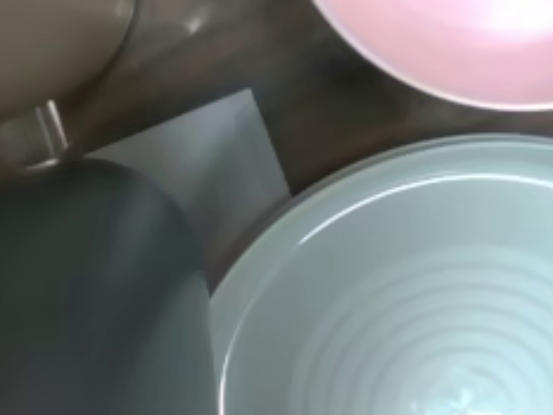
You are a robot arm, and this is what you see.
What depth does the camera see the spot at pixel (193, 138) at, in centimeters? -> around 25.8 cm
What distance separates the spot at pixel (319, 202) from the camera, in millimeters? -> around 229 mm
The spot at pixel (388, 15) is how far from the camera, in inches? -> around 8.1 in
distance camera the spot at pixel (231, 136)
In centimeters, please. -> around 25.8 cm
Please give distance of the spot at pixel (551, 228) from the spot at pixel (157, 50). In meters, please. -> around 0.136 m
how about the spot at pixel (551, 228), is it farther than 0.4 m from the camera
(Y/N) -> N
